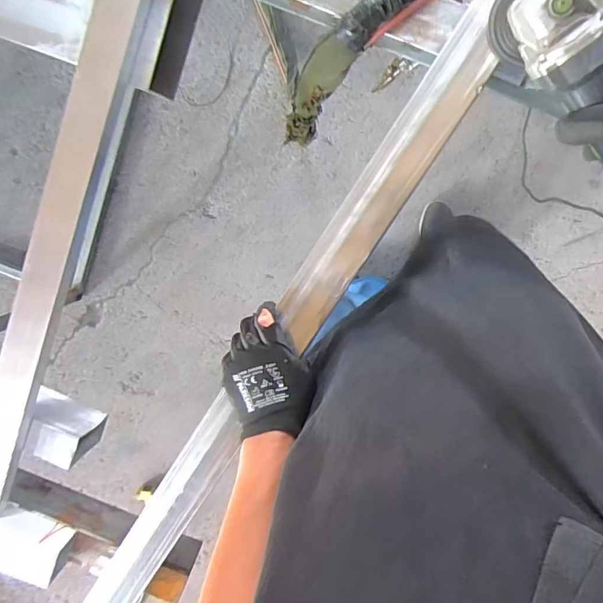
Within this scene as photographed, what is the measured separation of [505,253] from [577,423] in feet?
0.828

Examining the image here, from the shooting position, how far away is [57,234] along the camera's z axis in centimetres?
52.7

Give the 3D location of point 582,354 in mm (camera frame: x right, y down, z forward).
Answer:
(207, 38, 315)

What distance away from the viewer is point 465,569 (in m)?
0.216

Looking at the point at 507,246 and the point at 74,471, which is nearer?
the point at 507,246

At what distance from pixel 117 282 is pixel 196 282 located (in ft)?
0.796

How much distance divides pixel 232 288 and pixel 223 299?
1.81 inches

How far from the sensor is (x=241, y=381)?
0.525 m

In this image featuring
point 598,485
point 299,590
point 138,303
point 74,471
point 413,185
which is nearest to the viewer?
point 598,485

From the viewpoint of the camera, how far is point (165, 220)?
4.463 ft

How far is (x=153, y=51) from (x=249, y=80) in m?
0.812

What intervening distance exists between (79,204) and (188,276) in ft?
2.875

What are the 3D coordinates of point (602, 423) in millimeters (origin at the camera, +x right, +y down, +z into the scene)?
(180, 71, 259)

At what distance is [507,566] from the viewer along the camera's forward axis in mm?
206

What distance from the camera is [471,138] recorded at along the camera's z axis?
3.862ft

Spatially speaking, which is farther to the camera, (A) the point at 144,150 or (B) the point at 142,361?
(B) the point at 142,361

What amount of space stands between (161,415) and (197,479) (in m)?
1.004

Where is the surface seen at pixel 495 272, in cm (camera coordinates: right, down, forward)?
(19.6, -3.1, 43.0)

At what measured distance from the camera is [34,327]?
1.880 ft

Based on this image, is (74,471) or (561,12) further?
(74,471)

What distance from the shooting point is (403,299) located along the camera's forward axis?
20.33 inches

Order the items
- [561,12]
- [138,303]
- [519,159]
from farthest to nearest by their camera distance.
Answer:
[138,303] → [519,159] → [561,12]

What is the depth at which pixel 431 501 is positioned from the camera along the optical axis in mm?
257
